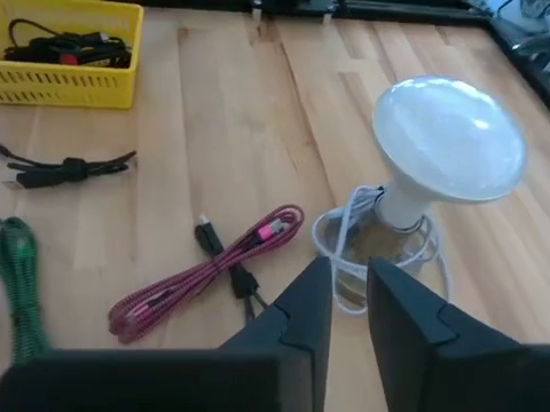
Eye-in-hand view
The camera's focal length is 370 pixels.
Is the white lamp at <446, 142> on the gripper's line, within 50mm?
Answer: no
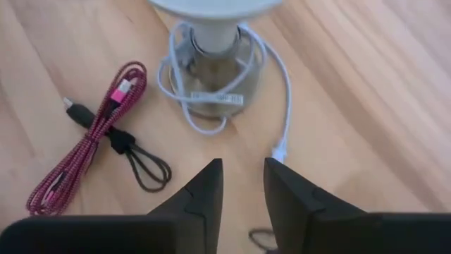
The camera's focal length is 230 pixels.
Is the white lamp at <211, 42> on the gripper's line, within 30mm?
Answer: no
